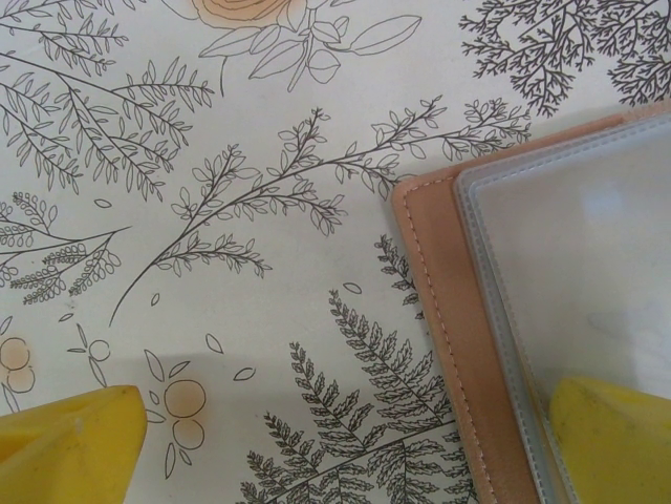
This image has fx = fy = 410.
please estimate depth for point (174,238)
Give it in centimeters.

About 11.9 cm

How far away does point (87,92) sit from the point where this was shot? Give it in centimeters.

About 12.6 cm

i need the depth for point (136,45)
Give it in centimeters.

About 12.4 cm

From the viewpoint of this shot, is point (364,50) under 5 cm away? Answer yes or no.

No

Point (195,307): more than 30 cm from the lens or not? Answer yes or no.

No

